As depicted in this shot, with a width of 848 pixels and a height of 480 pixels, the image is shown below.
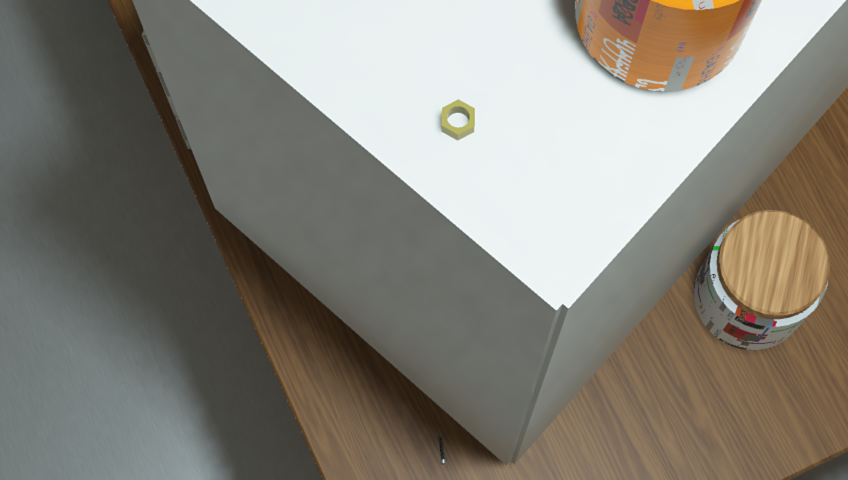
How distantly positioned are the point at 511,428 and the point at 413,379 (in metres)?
0.14

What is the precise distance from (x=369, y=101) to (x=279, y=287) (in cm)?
44.4

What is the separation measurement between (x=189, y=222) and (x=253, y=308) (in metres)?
0.69

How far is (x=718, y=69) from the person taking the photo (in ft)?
2.39

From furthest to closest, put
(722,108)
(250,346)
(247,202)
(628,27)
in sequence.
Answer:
(250,346), (247,202), (722,108), (628,27)

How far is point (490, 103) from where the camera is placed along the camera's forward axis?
738 millimetres

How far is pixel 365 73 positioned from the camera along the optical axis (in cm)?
74.3

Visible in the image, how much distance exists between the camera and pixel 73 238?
1819mm

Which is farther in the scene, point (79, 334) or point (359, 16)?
point (79, 334)

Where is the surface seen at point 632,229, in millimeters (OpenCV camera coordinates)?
(99, -5, 718)

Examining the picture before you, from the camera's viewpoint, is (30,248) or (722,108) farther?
(30,248)

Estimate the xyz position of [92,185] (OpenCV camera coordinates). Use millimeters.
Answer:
(-405, -67, 1840)

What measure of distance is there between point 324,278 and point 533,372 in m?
0.28

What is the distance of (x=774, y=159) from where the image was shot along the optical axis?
1.11 m

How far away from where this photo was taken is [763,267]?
1.07 meters

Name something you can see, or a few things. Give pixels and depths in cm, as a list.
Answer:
- jar (762, 279): 106.4 cm

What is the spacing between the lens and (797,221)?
42.42 inches

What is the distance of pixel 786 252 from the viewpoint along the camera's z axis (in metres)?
1.07
